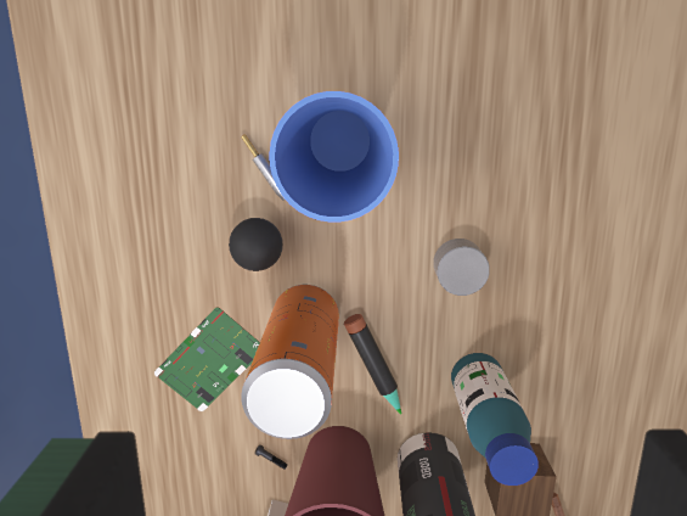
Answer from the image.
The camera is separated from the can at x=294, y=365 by 30.8 cm.
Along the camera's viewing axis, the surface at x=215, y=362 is 45.6 cm out.
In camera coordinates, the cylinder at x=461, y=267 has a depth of 40.1 cm.
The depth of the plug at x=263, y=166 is 39.8 cm.
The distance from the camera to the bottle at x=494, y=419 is 36.5 cm.
